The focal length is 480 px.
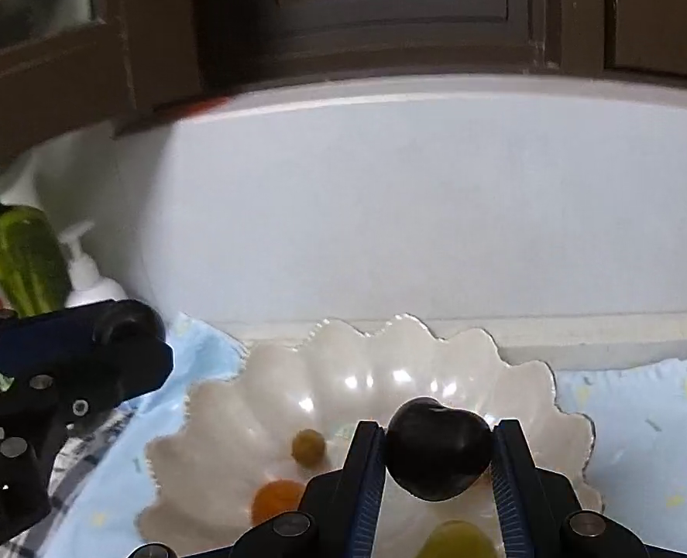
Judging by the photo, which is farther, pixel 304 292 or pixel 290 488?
pixel 304 292

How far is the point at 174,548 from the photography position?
9.29 inches

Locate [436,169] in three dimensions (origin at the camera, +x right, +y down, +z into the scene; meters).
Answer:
(0.066, -0.080, 0.336)

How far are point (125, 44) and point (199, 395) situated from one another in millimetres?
264

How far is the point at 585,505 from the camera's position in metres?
0.20

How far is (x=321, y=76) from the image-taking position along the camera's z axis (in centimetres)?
38.9

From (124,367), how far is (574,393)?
1.136 feet

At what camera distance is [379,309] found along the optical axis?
40.3cm

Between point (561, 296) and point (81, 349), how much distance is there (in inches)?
13.72

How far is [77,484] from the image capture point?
0.34m

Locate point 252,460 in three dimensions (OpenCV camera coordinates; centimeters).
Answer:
(-7.3, 13.5, 34.1)

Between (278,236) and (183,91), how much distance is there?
142 millimetres

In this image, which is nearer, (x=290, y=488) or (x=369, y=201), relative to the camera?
(x=290, y=488)

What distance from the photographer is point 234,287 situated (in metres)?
0.42

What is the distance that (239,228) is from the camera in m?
0.39

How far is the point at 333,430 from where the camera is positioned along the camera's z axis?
0.36 metres

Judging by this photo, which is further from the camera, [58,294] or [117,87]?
[58,294]
